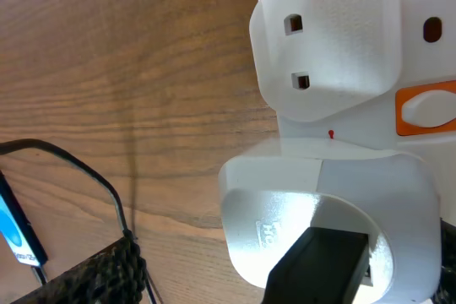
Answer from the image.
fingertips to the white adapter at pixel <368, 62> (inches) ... 2.7
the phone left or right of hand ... left
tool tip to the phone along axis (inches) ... 7.0
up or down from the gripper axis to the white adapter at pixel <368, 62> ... up
